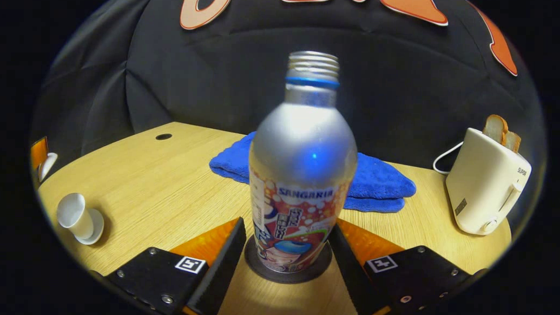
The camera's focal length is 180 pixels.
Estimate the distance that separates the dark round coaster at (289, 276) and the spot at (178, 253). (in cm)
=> 9.6cm
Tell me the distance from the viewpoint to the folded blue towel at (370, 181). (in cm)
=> 21.6cm
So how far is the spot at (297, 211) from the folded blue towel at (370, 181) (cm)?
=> 18.3cm
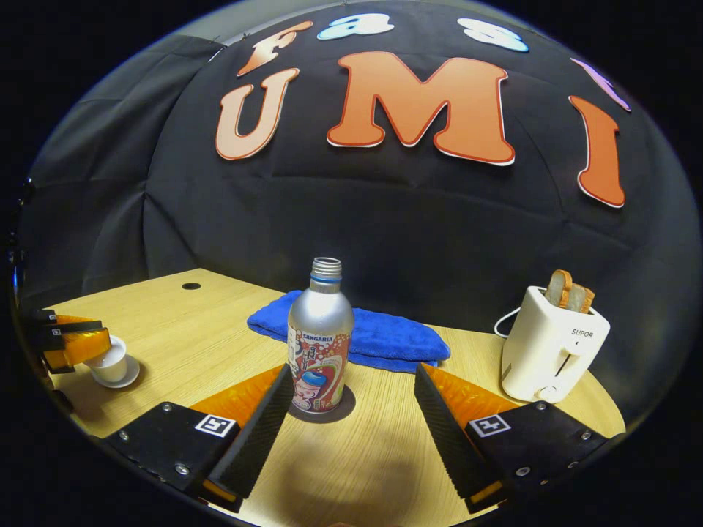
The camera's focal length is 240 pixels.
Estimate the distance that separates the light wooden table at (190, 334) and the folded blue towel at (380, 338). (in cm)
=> 30.4cm
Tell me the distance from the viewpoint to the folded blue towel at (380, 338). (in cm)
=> 33.4cm
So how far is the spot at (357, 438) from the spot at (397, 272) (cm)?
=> 32.0cm
